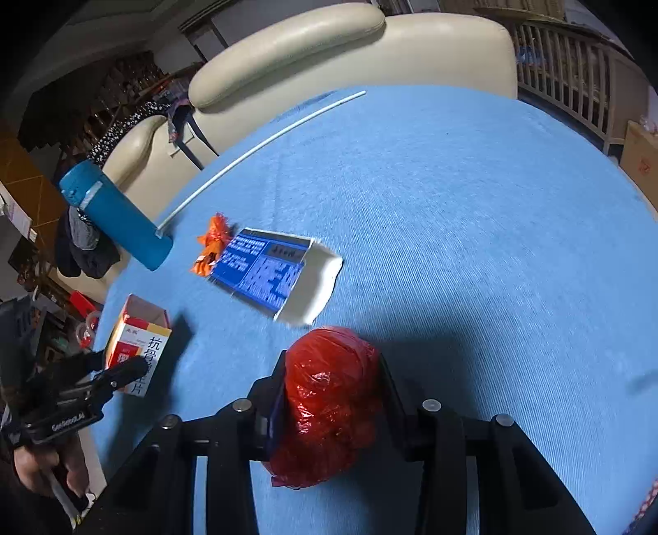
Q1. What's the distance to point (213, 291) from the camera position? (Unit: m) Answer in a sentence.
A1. Point (213, 291) is at a depth of 0.232 m.

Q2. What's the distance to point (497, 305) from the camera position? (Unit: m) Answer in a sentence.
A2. Point (497, 305) is at a depth of 0.127 m.

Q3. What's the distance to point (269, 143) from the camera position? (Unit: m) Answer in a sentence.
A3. Point (269, 143) is at a depth of 0.404 m.

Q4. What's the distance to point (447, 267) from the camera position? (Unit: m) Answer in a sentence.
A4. Point (447, 267) is at a depth of 0.153 m.

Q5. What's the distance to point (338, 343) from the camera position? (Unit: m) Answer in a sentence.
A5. Point (338, 343) is at a depth of 0.096 m.

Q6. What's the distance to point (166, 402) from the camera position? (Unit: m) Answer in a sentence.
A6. Point (166, 402) is at a depth of 0.182 m.

